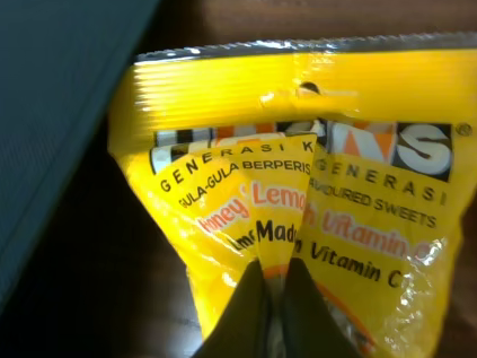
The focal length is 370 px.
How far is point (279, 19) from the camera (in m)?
0.13
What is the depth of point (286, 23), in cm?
13.1
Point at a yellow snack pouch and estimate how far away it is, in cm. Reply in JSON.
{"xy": [337, 190], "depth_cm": 10.0}
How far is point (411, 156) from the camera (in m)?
0.10
